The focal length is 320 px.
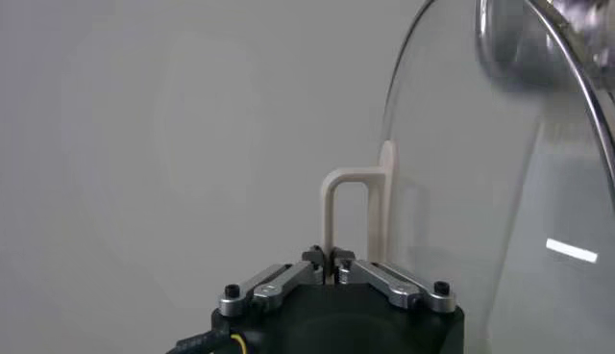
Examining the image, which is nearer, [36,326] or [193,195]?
[193,195]

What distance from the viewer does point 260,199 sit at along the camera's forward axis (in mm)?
549

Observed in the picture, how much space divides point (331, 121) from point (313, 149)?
5.4 centimetres

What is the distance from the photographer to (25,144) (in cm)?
53.7

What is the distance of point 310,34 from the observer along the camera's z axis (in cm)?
49.4

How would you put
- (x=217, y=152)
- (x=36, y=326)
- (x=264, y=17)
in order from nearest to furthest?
(x=264, y=17) → (x=217, y=152) → (x=36, y=326)

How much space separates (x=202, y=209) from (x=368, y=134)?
1.033ft

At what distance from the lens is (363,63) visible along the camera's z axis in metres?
0.502

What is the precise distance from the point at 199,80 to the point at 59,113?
0.820ft

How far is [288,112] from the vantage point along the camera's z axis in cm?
51.8

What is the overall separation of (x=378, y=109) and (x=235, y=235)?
327mm

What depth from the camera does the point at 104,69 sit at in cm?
51.3

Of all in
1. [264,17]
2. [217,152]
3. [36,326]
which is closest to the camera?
[264,17]

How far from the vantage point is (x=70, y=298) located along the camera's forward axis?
59.0cm

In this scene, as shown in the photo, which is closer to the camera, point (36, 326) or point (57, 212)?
point (57, 212)

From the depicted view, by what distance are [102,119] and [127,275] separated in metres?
0.283

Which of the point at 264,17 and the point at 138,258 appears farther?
the point at 138,258

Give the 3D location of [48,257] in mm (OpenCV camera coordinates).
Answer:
(-482, 142, 574)

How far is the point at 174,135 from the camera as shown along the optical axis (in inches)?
20.89

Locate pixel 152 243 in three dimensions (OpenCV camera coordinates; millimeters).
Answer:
(-287, 115, 568)

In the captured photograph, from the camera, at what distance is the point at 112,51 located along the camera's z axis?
0.508 meters

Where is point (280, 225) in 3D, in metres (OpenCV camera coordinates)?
(-0.054, 0.080, 0.558)

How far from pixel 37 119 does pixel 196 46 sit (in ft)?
0.992
